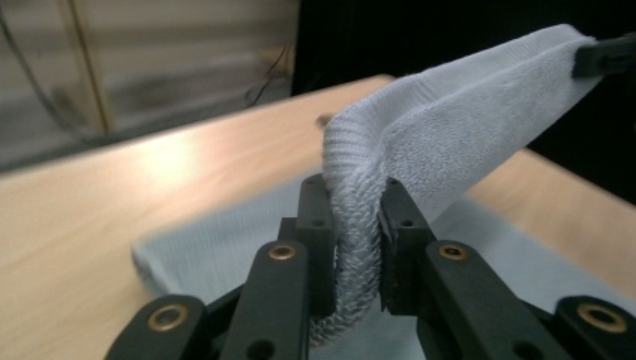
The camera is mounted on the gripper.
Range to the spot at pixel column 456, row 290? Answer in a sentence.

The spot at pixel column 456, row 290 sits about 2.4 inches away.

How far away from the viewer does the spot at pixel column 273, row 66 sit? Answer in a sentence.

The depth is 85.1 inches.

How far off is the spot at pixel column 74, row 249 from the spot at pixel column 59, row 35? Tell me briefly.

Approximately 46.1 inches.

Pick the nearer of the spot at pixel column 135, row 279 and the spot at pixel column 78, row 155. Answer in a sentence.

The spot at pixel column 135, row 279 sits closer.

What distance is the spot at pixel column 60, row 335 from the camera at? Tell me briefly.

8.6 inches.

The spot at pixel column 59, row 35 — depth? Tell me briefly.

Estimated at 42.2 inches.

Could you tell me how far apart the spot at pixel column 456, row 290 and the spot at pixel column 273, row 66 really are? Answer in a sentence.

I get 89.1 inches.

